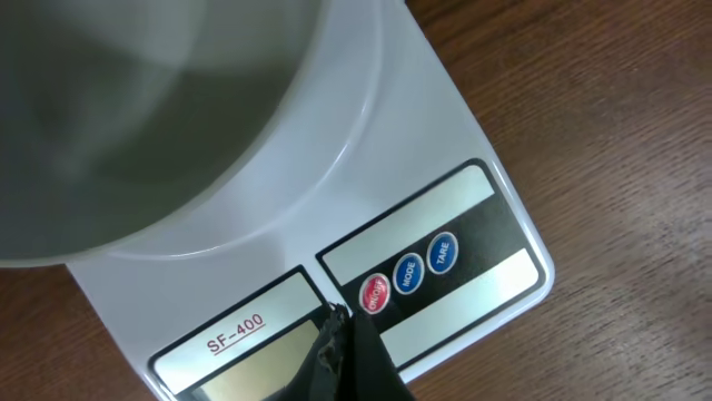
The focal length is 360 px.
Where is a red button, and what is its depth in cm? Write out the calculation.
Location: (374, 292)
Edges: (374, 274), (374, 313)
Apparent size = 313 - 274 = 39 px
True size ≈ 1.5 cm
Distance = focal length · true size / apparent size = 360 · 1.5 / 39 = 13.8 cm
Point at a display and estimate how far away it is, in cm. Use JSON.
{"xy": [256, 373], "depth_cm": 13.3}
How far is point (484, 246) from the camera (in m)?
0.13
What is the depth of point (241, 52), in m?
0.11
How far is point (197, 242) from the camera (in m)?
0.11
